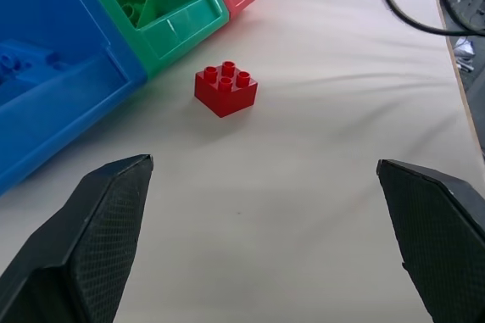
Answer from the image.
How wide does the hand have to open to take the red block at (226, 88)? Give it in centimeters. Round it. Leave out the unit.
4
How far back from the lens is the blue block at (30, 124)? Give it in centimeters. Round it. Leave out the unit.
14
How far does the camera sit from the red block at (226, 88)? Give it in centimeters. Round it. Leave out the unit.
21
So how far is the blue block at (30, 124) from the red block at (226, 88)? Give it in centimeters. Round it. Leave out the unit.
11
